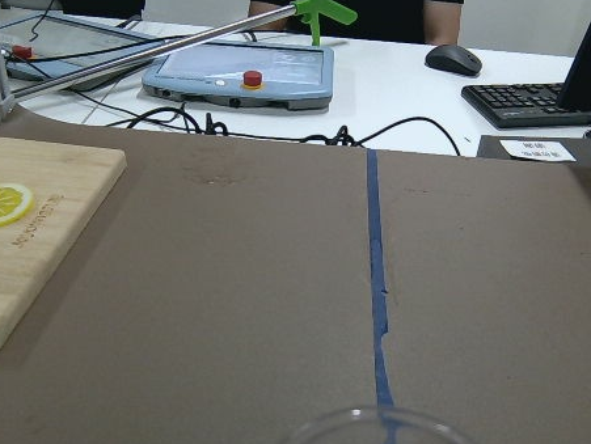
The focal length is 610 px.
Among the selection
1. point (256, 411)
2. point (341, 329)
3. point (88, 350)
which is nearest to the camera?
point (256, 411)

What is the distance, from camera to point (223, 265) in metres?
0.462

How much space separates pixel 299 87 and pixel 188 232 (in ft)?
1.670

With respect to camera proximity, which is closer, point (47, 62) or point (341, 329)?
point (341, 329)

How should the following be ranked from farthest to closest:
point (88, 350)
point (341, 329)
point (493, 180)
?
1. point (493, 180)
2. point (341, 329)
3. point (88, 350)

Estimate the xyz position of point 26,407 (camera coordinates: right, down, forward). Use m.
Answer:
(-0.151, 0.105, 0.350)

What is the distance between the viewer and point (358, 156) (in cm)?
61.6

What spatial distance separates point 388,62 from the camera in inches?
45.04

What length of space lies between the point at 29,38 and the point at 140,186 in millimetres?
652

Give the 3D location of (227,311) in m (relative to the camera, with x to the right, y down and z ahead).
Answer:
(-0.047, 0.061, 0.422)

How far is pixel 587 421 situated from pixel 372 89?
75.4cm

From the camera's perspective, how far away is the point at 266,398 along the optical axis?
14.31 inches

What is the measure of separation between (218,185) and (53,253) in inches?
6.47

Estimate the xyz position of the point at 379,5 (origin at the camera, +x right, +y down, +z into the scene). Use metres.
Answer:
(0.191, -0.492, 1.360)

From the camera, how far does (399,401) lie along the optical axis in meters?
0.366

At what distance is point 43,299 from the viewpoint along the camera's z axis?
0.423 m

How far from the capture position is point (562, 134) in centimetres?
92.4

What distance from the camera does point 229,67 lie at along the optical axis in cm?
99.5

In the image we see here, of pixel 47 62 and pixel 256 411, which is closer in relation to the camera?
pixel 256 411

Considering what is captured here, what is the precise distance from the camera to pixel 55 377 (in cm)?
36.8

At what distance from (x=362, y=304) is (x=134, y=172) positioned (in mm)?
258

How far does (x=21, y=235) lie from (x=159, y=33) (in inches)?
32.63

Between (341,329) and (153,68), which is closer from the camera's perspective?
(341,329)
